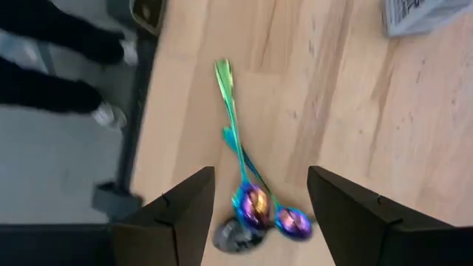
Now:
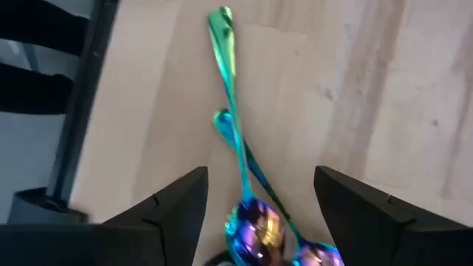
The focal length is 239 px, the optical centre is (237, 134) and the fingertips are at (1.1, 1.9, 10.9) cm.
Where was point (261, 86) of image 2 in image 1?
[251, 110]
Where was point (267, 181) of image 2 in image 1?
[257, 171]
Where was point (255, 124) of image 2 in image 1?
[249, 135]
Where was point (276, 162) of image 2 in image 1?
[263, 159]
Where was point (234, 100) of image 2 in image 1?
[235, 119]
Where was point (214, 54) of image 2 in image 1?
[220, 89]
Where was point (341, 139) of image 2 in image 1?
[303, 142]
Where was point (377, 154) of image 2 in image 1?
[326, 151]
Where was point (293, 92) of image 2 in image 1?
[273, 114]
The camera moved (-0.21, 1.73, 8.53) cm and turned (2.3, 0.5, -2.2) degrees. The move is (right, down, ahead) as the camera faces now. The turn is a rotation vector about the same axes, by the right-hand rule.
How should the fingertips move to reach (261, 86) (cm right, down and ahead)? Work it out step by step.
Same point in image 1: (251, 110)
Lens distortion: small
Without the rotation = (251, 110) rotated by (-2.3, -0.5, 2.2) degrees = (250, 120)
Shift in y = 120 - 86 = 34 px
Pixels from centre = 120 - 134 = -14 px
Depth = (focal length × move down - pixels from centre × move ahead) / shift = (239 × 1.73 - (-14) × 8.53) / 34 = (413.47 - (-119.42)) / 34 = 532.89 / 34 = 15.7 cm
Right of the camera = (x - centre x) × depth / focal length = (261 - 237) × 15.7 / 239 = 1.6 cm
Down from the camera = (y - centre y) × depth / focal length = (86 - 134) × 15.7 / 239 = -3.2 cm
From the fingertips = (right, down, depth) - fingertips = (1.6, -3.2, 15.7) - (1.1, 1.9, 10.9) = (0.5, -5.1, 4.8) cm
Between the fingers? no
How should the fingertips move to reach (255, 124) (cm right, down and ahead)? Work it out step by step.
Same point in image 1: (249, 135)
Lens distortion: small
Without the rotation = (249, 135) rotated by (-2.3, -0.5, 2.2) degrees = (247, 145)
Shift in y = 145 - 124 = 21 px
Pixels from centre = 145 - 134 = 11 px
Depth = (focal length × move down - pixels from centre × move ahead) / shift = (239 × 1.73 - 11 × 8.53) / 21 = (413.47 - 93.83) / 21 = 319.64 / 21 = 15.2 cm
Right of the camera = (x - centre x) × depth / focal length = (255 - 237) × 15.2 / 239 = 1.1 cm
Down from the camera = (y - centre y) × depth / focal length = (124 - 134) × 15.2 / 239 = -0.6 cm
From the fingertips = (right, down, depth) - fingertips = (1.1, -0.6, 15.2) - (1.1, 1.9, 10.9) = (0.0, -2.5, 4.3) cm
Between the fingers? no
